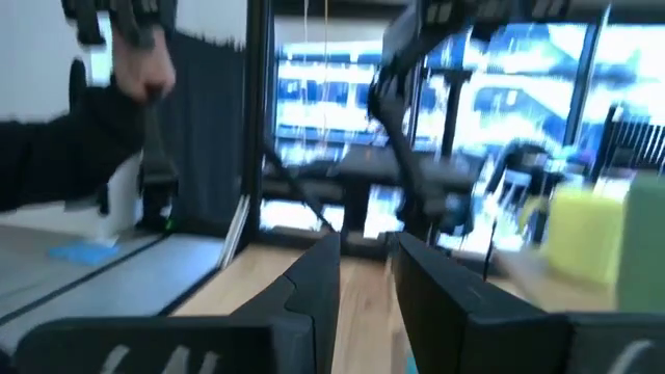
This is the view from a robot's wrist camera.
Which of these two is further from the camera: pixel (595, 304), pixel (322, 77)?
Pixel (322, 77)
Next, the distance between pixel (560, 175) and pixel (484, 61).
Approximately 1.54 meters
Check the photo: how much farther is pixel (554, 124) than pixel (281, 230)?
Approximately 2.44 meters
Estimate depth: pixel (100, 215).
Approximately 2.55 meters
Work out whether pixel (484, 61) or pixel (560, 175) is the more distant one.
Pixel (484, 61)
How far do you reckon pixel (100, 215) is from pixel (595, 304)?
Approximately 3.05 meters
